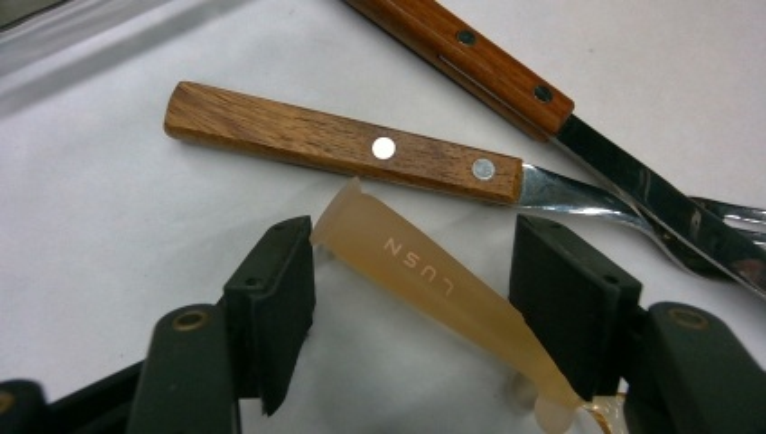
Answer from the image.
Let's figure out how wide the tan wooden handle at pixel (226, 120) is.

I'd say 0.015 m.

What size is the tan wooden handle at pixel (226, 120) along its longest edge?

Approximately 0.096 m.

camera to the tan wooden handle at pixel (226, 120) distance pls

Looks like 0.106 m.

